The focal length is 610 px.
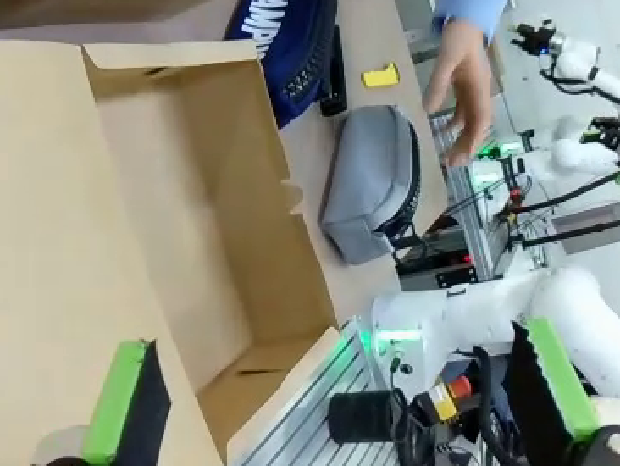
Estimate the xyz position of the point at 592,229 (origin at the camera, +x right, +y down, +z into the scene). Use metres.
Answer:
(1.315, -0.001, 2.669)

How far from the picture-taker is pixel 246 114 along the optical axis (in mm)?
469

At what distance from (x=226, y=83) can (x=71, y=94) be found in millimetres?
213

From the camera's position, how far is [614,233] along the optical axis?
8.926 ft

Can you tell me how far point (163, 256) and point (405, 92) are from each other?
2.359 ft

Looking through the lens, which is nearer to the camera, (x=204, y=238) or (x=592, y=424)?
(x=592, y=424)

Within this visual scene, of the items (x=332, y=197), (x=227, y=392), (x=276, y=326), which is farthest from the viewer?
(x=332, y=197)

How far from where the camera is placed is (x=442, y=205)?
44.78 inches

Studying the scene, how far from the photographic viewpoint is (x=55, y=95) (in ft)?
0.832

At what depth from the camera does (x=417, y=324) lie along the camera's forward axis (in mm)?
1040

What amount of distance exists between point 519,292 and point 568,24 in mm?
2402

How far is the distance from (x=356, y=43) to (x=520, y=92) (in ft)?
7.441

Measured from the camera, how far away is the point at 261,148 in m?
0.473

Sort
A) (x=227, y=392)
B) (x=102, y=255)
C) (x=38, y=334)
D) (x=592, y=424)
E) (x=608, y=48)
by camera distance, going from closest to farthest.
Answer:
1. (x=592, y=424)
2. (x=38, y=334)
3. (x=102, y=255)
4. (x=227, y=392)
5. (x=608, y=48)

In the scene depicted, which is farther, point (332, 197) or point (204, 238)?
point (332, 197)

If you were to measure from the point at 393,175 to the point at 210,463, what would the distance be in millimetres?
471

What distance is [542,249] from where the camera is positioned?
9.607 ft

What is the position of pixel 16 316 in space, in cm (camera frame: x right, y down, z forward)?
(-10.7, 3.2, 20.7)

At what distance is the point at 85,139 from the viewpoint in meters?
0.271

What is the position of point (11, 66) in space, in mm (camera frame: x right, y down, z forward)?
(-123, -67, 226)

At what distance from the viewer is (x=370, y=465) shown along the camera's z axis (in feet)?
3.283

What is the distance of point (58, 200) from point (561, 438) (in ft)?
0.699

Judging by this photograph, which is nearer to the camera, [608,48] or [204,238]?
[204,238]
